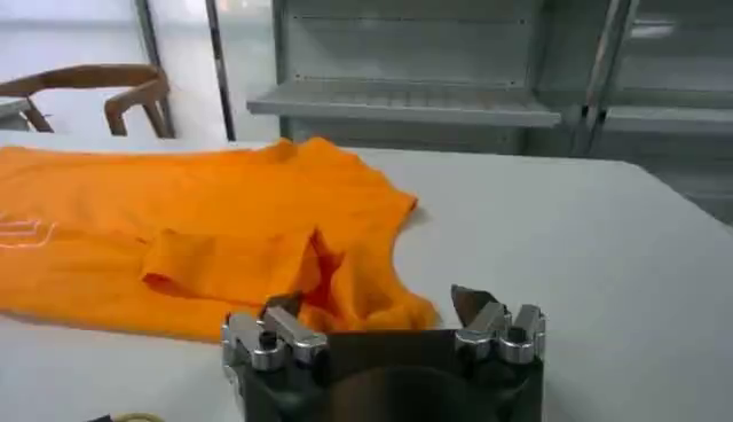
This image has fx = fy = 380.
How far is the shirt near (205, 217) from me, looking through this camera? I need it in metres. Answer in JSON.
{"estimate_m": 0.374}
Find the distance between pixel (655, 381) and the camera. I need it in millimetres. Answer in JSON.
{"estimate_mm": 214}
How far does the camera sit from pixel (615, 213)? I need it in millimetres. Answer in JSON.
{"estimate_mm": 396}
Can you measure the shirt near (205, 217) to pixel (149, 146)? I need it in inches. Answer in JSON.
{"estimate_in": 11.2}
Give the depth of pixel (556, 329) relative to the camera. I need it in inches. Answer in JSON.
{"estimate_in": 9.8}
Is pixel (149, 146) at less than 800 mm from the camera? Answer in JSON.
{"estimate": true}
